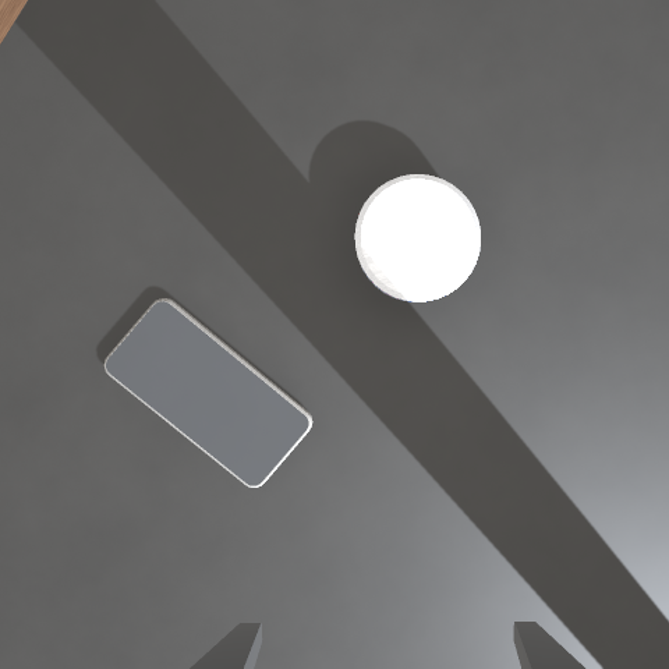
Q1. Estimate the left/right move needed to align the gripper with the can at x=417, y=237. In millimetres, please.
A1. right by 18 millimetres

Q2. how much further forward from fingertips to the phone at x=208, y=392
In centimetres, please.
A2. 26.2 centimetres

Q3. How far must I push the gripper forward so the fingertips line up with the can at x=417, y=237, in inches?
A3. 9.9 inches

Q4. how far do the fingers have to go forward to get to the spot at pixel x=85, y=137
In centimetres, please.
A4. 28.6 centimetres

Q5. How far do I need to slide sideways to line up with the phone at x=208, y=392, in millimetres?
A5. left by 129 millimetres

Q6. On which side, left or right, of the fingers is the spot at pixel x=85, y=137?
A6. left

